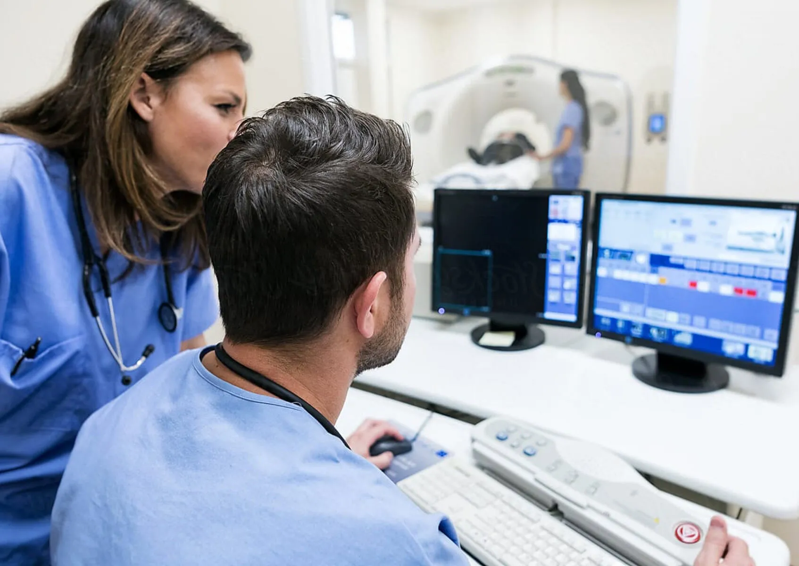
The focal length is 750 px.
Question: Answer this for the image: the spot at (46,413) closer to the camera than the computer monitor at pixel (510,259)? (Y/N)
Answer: Y.

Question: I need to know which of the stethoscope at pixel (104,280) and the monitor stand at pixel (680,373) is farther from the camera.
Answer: The monitor stand.

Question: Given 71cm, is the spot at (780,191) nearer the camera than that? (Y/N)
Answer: N.

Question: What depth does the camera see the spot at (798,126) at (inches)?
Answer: 62.6in.

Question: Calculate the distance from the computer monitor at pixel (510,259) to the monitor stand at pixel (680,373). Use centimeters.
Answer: 44.0cm.

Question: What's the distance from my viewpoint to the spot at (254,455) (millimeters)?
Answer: 883mm.

